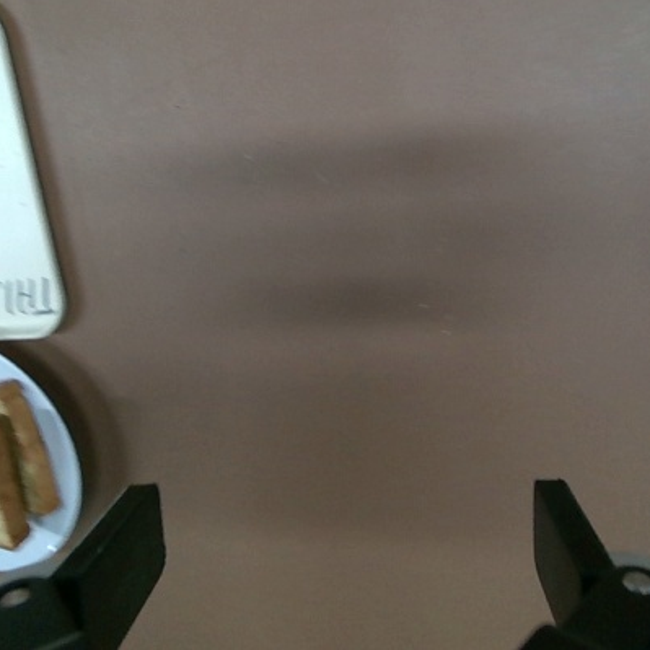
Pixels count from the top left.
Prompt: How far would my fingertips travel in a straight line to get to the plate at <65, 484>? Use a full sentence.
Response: The straight-line distance between the gripper tips and the plate at <65, 484> is 0.444 meters.

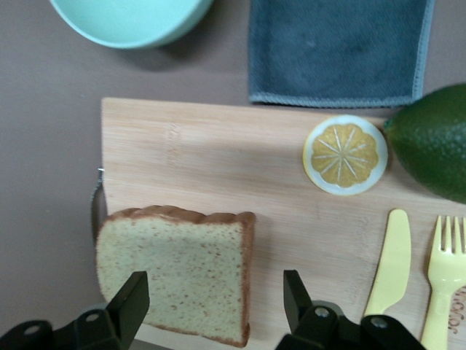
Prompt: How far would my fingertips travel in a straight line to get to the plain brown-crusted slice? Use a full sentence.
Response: The straight-line distance between the gripper tips and the plain brown-crusted slice is 0.088 meters.

